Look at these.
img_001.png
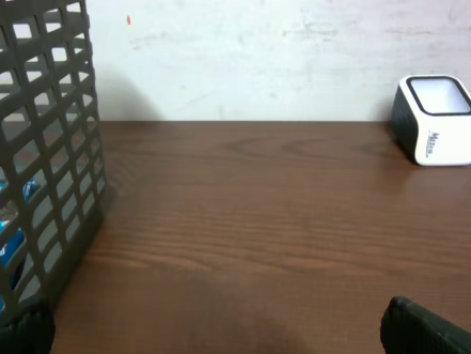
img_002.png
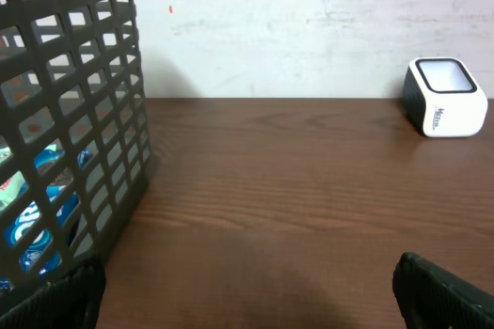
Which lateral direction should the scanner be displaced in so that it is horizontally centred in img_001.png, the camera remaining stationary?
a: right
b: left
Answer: b
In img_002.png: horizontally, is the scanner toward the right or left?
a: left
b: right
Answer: b
